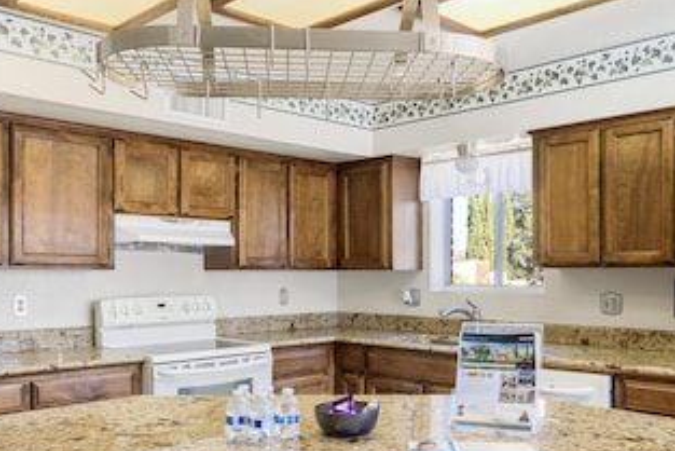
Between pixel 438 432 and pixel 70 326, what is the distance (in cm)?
285

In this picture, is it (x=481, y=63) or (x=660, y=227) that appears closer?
(x=481, y=63)

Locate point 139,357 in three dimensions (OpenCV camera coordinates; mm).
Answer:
(-1030, 690, 3539)

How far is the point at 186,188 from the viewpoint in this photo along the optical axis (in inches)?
163

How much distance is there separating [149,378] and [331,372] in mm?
1415

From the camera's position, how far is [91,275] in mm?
4010

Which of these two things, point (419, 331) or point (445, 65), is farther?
point (419, 331)

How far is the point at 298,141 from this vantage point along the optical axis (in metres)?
4.42

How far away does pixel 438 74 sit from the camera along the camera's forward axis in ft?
5.85

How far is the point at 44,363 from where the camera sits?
3.21 meters

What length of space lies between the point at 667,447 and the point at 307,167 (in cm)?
357

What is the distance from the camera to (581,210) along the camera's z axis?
12.0 feet

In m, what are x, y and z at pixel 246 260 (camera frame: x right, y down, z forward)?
(-0.58, 0.23, 4.39)

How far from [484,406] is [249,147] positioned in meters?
3.02

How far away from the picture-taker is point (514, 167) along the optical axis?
431cm

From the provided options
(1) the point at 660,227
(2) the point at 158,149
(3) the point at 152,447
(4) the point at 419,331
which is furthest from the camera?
(4) the point at 419,331

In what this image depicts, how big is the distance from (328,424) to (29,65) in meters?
2.48

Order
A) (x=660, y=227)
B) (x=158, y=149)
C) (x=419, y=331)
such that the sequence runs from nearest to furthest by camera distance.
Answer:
1. (x=660, y=227)
2. (x=158, y=149)
3. (x=419, y=331)

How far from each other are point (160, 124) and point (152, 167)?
315 mm

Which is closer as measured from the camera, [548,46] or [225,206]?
[548,46]

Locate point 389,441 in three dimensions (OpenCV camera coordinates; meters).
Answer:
(0.12, 0.51, 1.59)

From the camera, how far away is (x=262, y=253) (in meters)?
4.48

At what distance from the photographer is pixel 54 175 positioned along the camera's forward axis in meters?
3.59
